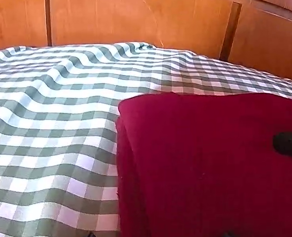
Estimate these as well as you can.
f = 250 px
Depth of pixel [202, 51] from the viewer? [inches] 21
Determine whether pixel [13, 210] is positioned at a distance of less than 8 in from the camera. yes
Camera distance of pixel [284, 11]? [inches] 18
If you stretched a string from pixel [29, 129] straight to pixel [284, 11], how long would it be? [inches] 21
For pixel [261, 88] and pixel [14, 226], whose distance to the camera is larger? pixel [261, 88]
